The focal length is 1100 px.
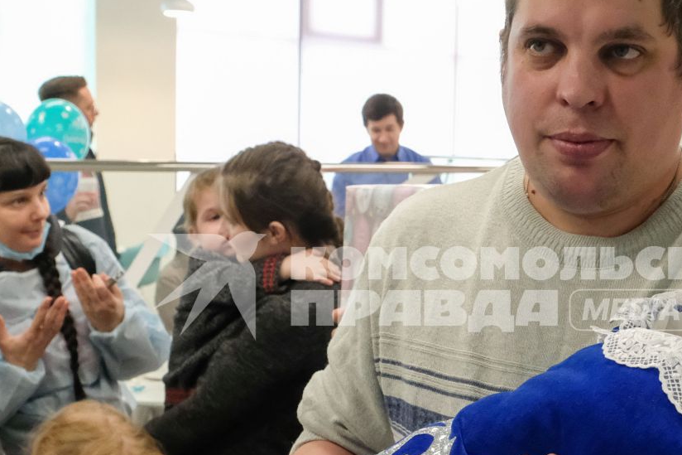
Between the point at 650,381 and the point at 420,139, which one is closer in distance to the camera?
the point at 650,381

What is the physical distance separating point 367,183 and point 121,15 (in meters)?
6.66

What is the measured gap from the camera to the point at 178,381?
228 centimetres

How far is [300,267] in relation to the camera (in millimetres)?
2155

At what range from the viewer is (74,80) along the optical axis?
5.14 metres

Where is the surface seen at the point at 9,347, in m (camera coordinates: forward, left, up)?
(2.38, 0.69, -0.25)

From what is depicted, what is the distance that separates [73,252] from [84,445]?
0.74m

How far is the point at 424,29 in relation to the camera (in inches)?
529

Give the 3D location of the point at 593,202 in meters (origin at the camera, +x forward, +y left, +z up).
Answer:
(1.08, -0.25, 0.03)

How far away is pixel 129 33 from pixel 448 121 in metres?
5.38

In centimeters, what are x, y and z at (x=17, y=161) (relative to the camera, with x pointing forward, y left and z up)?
(243, 68, 14)

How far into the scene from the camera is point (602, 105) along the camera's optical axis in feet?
3.46

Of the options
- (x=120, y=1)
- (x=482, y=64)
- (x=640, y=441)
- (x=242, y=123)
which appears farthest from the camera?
(x=482, y=64)

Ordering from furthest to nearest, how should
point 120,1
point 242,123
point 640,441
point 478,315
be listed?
point 242,123 > point 120,1 > point 478,315 > point 640,441

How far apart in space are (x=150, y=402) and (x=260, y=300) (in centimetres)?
104

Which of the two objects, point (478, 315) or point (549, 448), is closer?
point (549, 448)

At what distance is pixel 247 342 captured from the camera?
212 centimetres

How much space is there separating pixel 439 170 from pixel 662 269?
2331mm

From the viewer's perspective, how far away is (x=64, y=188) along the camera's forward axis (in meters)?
3.50

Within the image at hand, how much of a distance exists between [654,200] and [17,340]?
5.33ft

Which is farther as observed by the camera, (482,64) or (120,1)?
(482,64)

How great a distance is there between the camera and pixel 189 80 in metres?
11.8

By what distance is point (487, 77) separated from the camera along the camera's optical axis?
46.8ft
